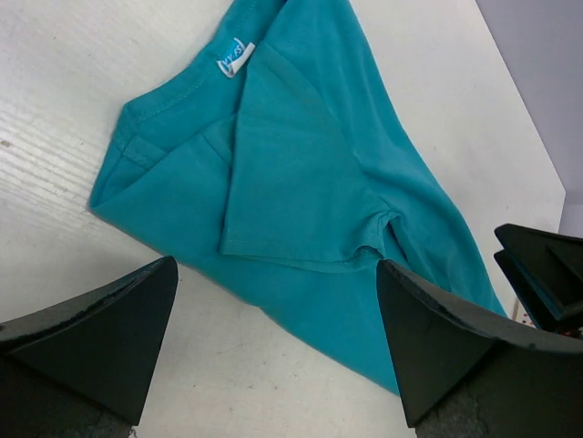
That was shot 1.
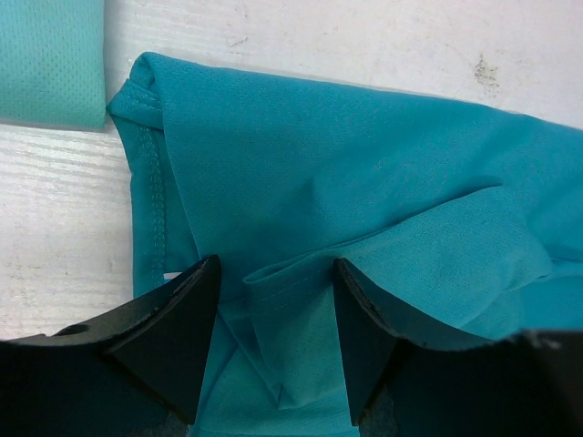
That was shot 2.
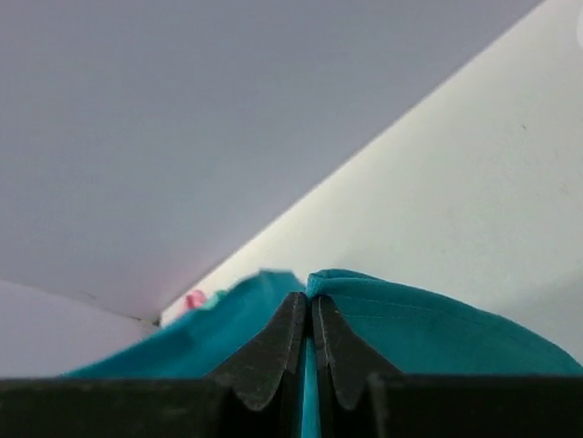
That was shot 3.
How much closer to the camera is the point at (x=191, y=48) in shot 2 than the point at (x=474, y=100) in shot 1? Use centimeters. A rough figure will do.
32
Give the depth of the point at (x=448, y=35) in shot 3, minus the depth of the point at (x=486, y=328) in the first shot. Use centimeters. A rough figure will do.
57
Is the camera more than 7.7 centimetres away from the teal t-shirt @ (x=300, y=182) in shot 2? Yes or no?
Yes.
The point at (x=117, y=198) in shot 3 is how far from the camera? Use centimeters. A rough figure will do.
81
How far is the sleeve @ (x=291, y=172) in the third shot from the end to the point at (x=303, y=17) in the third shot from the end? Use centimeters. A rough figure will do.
11
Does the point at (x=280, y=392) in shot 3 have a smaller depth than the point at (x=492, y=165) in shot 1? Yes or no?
Yes.
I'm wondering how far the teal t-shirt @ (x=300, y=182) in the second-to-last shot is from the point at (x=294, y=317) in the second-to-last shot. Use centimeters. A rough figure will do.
6
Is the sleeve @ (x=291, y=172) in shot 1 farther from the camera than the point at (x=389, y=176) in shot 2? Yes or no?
Yes.
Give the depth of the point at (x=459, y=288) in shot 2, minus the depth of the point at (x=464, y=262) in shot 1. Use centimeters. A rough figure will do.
-27
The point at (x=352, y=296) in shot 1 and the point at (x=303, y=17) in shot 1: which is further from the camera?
point at (x=352, y=296) in shot 1
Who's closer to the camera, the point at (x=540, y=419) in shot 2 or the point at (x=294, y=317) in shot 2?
point at (x=540, y=419) in shot 2
